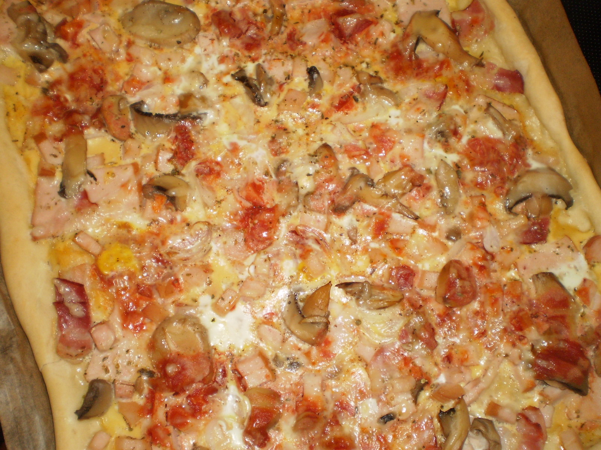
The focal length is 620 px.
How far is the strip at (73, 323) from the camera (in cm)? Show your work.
Opposite edges: (69, 280), (73, 358)
Real span ≈ 4.6 cm
Span in pixels = √((73 − 69)² + (358 − 280)²) = 78 px
Depth = focal length × real span / span in pixels = 620 × 4.6 / 78 = 36.6 cm
